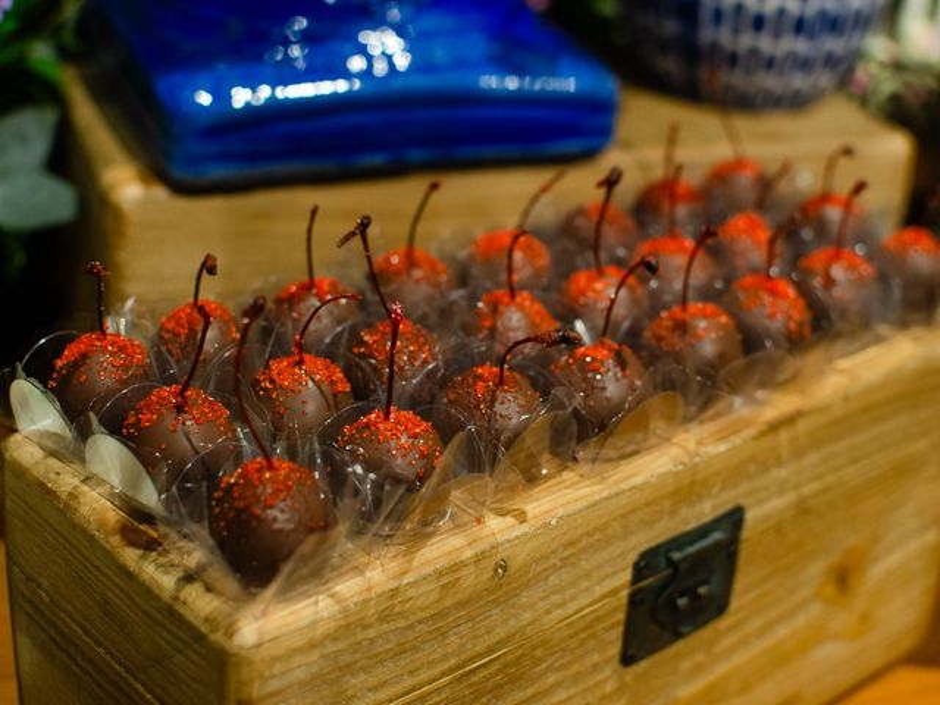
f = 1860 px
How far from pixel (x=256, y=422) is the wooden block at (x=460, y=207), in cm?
21.0 centimeters
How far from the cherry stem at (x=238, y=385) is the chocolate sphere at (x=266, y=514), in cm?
3.3 centimeters
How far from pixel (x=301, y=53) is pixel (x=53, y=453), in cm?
20.2 centimeters
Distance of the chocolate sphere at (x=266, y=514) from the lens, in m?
0.407 meters
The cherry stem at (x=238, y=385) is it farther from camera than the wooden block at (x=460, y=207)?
No
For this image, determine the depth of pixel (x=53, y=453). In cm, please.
44.9 centimeters
